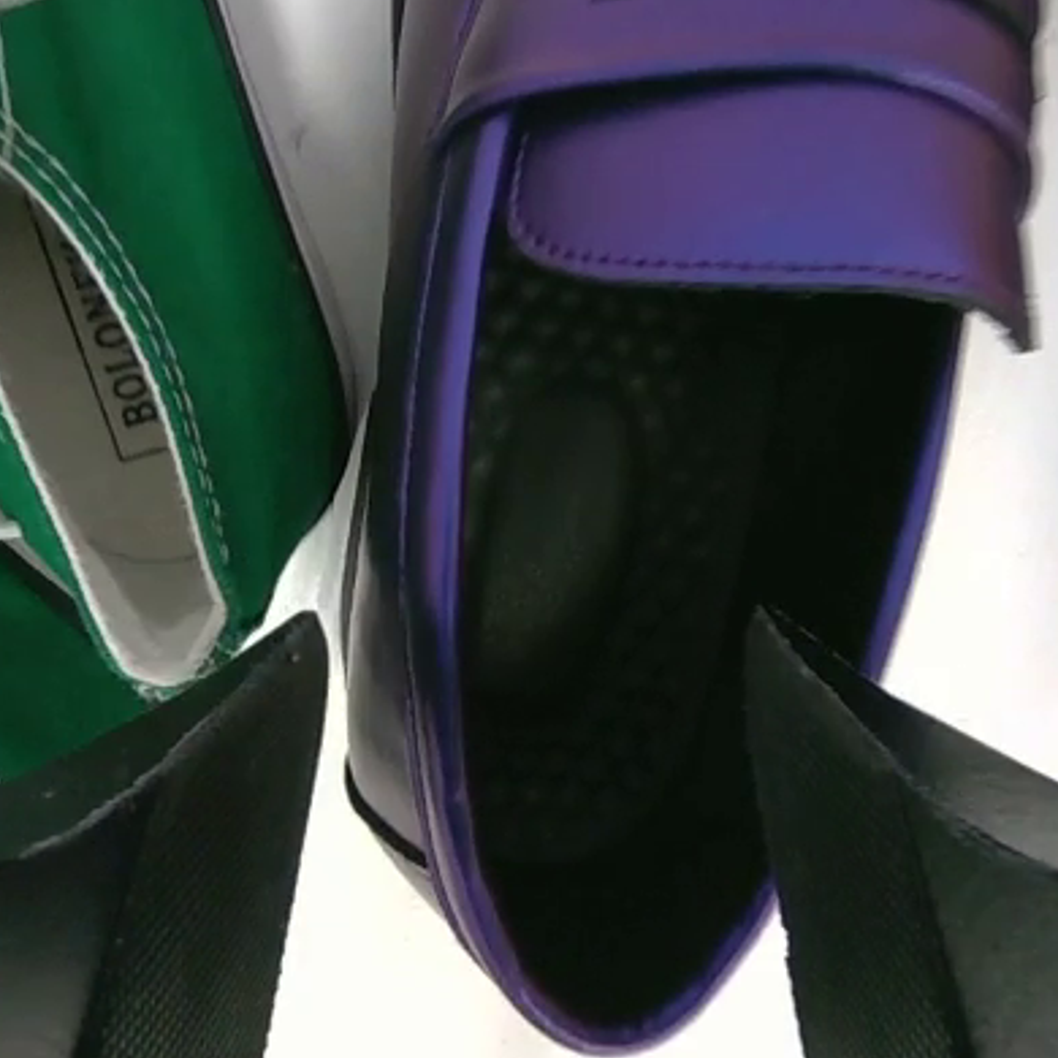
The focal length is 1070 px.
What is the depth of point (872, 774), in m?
0.088
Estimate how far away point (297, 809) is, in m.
0.125
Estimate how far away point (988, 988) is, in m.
0.063
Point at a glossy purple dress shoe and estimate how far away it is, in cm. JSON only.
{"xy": [714, 166], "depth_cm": 12.8}
